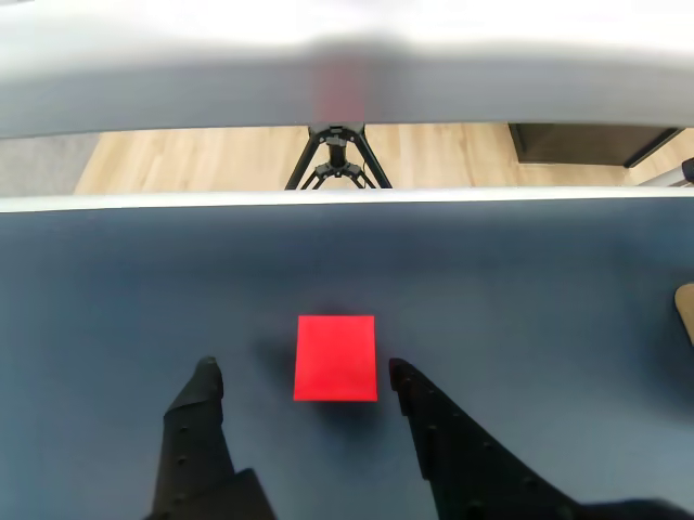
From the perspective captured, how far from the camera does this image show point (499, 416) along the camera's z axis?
5.06 inches

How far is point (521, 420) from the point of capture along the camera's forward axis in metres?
0.128

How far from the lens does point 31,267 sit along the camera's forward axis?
0.479ft

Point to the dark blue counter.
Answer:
[129, 283]

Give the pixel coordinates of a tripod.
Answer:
[336, 157]

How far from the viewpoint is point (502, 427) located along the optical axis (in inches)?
5.01

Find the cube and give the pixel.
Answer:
(336, 358)

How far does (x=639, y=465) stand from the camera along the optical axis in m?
0.123

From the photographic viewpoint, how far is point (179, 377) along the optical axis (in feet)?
0.438
